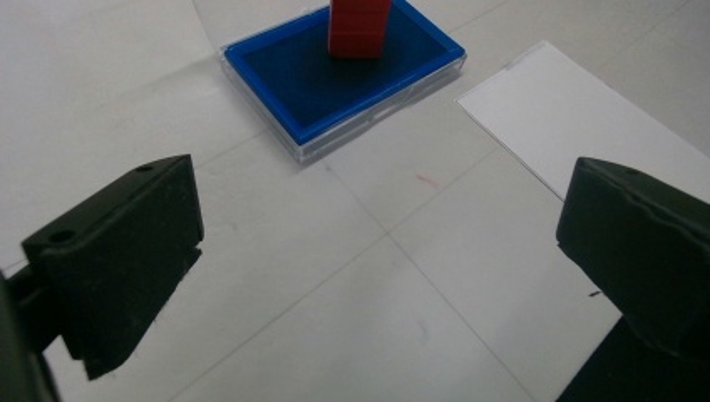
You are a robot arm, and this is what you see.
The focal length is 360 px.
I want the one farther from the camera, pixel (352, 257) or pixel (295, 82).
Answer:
Pixel (295, 82).
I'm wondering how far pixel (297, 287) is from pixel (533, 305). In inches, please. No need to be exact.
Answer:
5 inches.
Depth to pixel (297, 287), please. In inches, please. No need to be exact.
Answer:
7 inches.
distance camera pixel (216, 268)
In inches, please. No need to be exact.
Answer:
7 inches.
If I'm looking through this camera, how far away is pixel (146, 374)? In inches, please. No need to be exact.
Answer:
6 inches.
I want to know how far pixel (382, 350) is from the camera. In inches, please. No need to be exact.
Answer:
6 inches.
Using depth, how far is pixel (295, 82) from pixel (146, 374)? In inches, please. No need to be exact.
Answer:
6 inches.
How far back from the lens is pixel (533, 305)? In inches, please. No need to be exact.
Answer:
7 inches.
